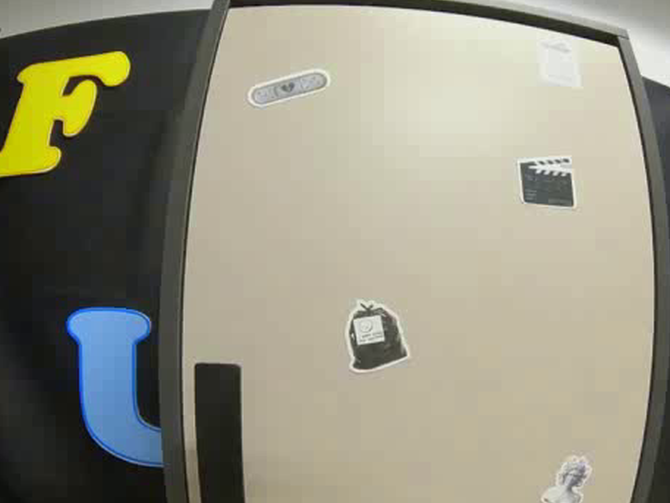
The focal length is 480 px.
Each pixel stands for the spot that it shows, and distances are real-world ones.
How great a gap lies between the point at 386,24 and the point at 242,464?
0.39 m

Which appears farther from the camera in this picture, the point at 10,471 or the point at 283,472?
the point at 10,471

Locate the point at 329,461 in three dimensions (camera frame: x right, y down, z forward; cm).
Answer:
(-0.6, 15.5, 28.5)

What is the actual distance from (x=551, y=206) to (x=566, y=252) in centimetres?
3.9

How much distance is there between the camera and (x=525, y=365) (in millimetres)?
293

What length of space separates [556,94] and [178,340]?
0.35 meters

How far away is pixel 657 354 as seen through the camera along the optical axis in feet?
0.95

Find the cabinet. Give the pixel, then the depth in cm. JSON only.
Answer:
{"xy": [421, 354], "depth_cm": 29.7}

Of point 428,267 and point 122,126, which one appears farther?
point 122,126

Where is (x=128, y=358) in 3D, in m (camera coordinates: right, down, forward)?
(-0.355, 0.194, 0.745)

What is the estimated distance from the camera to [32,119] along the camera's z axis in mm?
787

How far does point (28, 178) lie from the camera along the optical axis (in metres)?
0.78

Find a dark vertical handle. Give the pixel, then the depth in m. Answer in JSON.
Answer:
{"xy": [217, 450], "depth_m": 0.284}

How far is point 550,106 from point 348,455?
0.33 meters

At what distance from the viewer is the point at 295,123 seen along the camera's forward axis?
330 mm

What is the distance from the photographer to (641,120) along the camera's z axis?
0.33 meters

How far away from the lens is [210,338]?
0.30m

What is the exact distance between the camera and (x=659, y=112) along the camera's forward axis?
88.5 centimetres

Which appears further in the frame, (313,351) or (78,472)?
(78,472)
